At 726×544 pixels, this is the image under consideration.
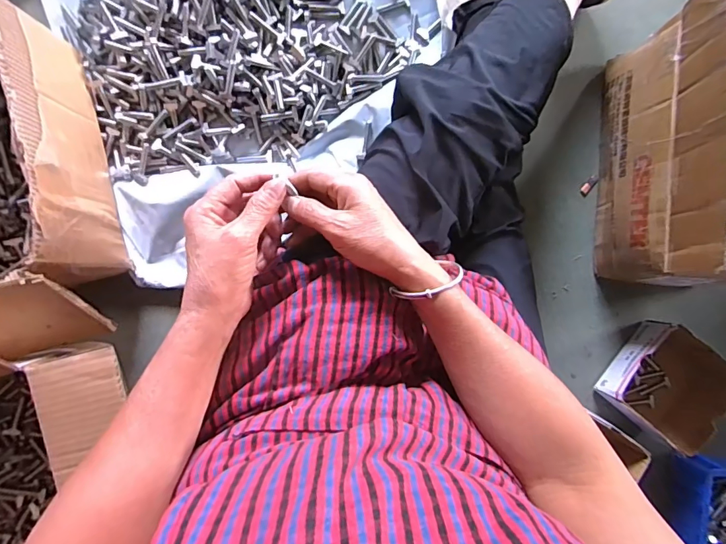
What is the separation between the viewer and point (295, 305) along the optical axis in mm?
362

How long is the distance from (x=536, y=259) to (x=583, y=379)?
0.213 metres

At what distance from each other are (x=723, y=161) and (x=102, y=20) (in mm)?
833

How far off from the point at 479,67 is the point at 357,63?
0.284 meters

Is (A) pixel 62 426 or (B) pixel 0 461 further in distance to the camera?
(B) pixel 0 461

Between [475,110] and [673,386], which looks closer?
[475,110]

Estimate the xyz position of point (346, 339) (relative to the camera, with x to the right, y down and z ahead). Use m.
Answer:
(-0.012, 0.054, 0.350)

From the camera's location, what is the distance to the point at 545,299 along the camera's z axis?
0.679m

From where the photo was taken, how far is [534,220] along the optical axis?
0.693 metres

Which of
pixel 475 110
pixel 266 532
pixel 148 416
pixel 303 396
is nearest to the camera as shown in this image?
pixel 266 532

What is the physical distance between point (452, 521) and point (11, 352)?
623mm

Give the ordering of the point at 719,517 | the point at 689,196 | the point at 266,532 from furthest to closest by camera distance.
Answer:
the point at 719,517 > the point at 689,196 > the point at 266,532

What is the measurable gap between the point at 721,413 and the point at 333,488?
0.687 meters

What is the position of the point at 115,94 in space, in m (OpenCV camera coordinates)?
(-0.350, -0.254, 0.660)

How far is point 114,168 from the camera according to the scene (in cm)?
67.2

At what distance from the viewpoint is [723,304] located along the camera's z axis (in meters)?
0.663

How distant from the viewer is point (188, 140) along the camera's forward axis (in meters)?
0.664

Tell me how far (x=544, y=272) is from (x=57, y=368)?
2.158ft

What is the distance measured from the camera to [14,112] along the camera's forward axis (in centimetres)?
50.7

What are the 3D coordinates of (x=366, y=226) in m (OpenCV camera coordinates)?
(0.004, -0.035, 0.336)

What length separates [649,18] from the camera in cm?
66.9

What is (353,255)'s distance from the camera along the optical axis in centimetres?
34.2

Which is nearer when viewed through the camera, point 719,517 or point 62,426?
point 62,426
